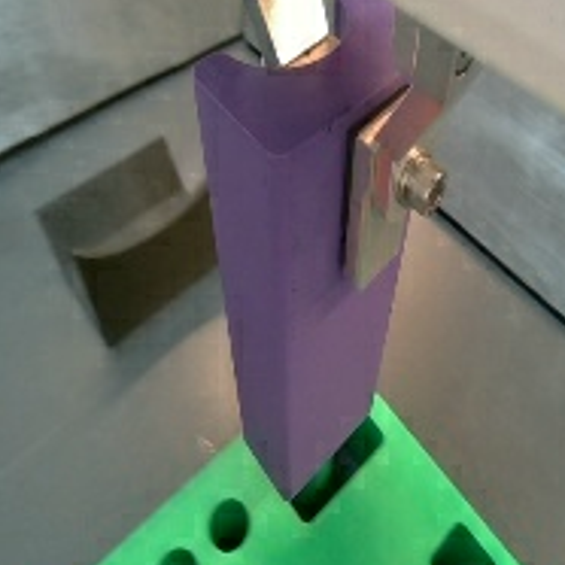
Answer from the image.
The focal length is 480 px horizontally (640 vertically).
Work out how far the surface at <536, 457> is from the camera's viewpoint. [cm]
31.3
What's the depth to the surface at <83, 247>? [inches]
16.2
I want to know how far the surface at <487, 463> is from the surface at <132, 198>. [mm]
332
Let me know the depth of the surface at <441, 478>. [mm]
255
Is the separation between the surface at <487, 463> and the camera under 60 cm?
Yes
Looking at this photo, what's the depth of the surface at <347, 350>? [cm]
19.5
